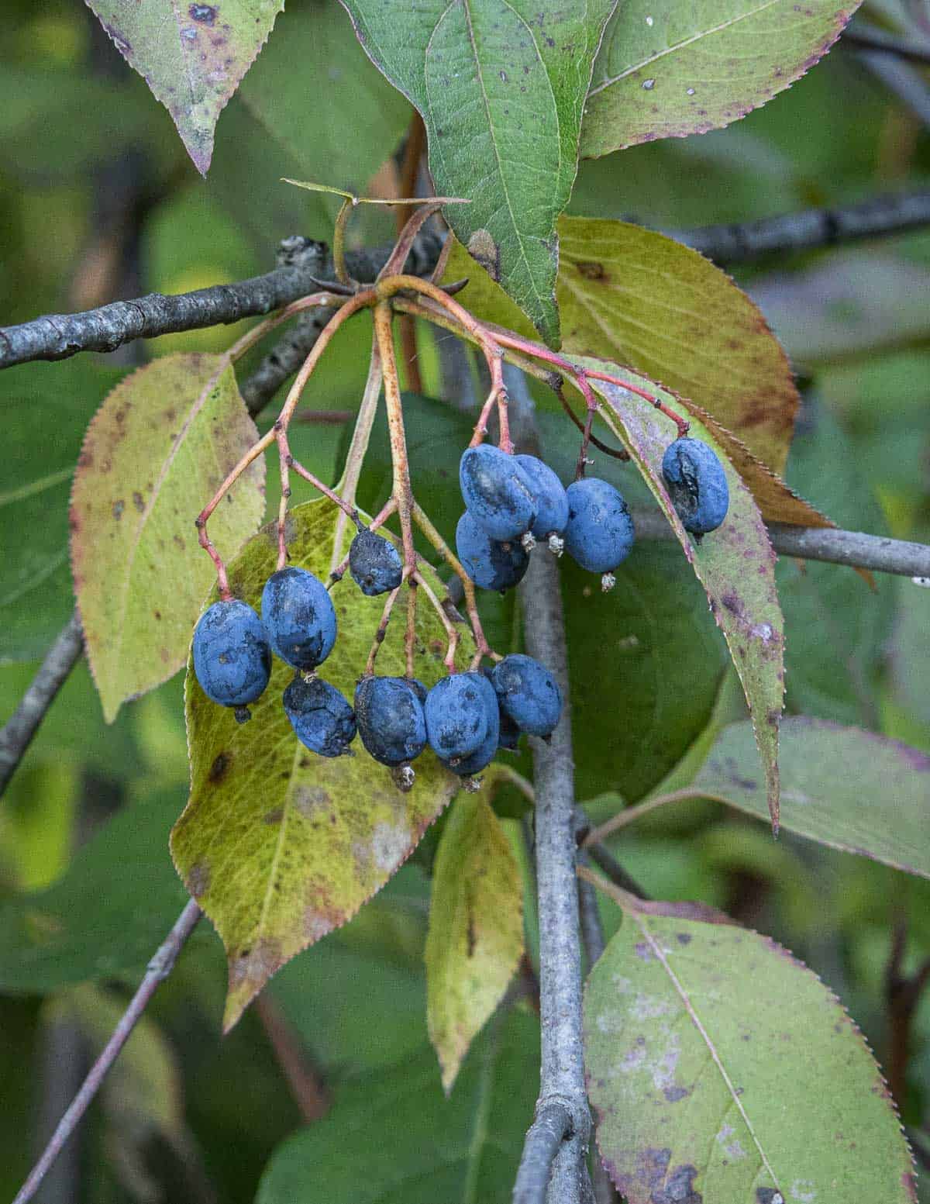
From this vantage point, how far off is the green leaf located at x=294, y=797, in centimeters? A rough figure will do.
21
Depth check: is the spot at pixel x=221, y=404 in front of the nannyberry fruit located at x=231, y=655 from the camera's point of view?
Nope.
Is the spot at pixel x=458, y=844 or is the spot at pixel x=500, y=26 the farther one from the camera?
spot at pixel x=458, y=844
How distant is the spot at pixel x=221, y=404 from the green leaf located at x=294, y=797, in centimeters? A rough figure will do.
5
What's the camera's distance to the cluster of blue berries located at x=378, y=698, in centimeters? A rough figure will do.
19
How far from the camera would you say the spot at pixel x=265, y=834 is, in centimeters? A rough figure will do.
21
